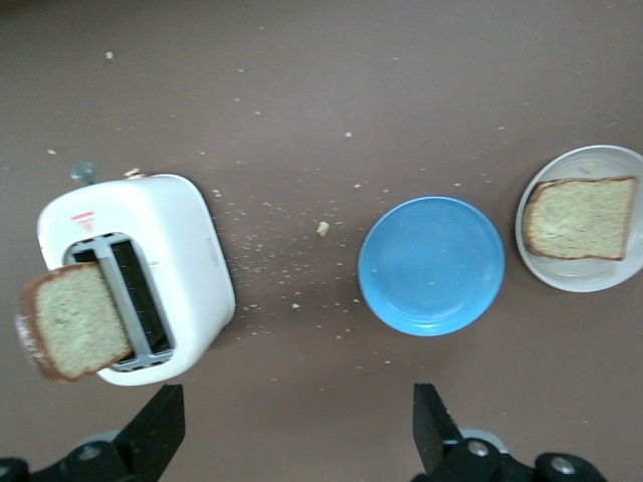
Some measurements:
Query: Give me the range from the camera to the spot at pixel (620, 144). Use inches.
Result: 20.3
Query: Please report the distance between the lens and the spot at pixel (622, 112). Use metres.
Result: 0.509
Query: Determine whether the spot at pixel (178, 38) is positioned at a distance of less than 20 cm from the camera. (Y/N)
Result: N
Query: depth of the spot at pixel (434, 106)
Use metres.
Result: 0.514
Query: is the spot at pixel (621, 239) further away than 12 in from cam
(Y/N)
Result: Y
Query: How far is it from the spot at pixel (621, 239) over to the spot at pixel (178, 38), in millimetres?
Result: 647
